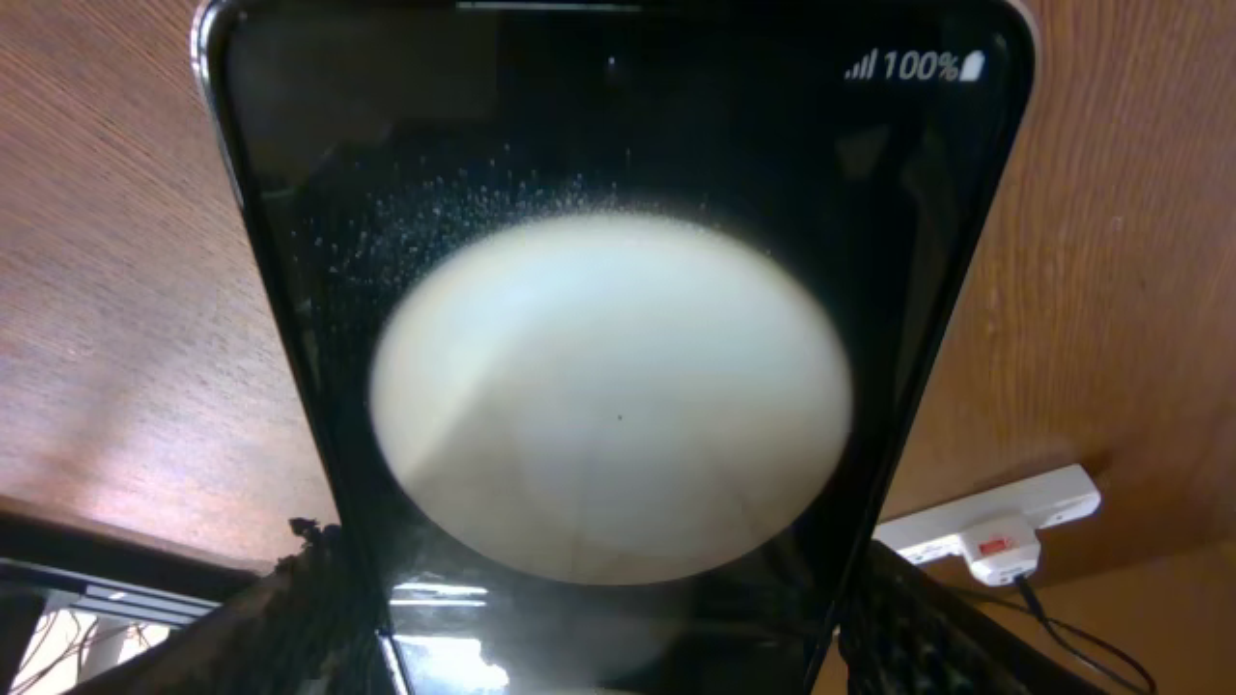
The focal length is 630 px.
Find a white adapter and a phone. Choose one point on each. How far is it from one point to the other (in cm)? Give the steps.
White adapter: pixel (980, 528), depth ≈ 47.1 cm
Phone: pixel (796, 126), depth ≈ 5.7 cm
Difference in the image plane ≈ 30.0 cm
Depth difference = 47.1 - 5.7 = 41.4 cm
Distance = √(difference in the image plane² + depth difference²) = √(30.0² + 41.4²) = 51.1 cm
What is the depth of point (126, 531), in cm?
35.9
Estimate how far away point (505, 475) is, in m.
0.075
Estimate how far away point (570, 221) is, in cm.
6.1
